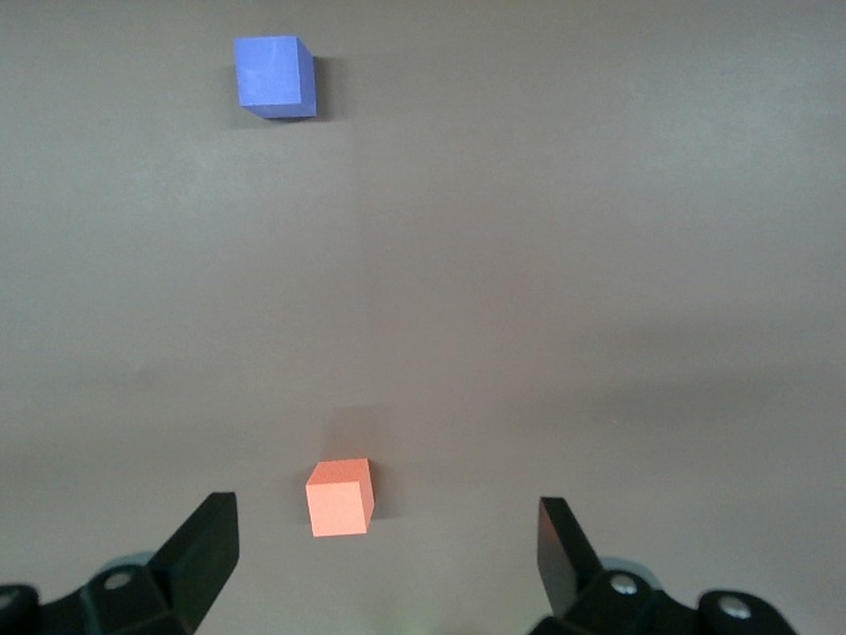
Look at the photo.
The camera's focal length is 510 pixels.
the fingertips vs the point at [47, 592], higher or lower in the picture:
Higher.
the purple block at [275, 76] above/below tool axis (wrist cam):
24.9 centimetres up.
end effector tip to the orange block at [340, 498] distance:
42.1 centimetres.
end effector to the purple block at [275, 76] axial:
34.4 centimetres.
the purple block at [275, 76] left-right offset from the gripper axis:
12.7 centimetres to the left.
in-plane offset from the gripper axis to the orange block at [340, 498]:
7.9 centimetres to the left, 17.8 centimetres down.
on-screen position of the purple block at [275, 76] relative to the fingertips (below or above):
Above.
